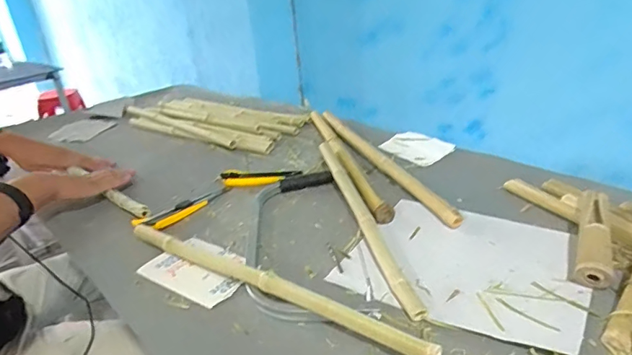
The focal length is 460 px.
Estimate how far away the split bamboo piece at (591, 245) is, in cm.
55.7
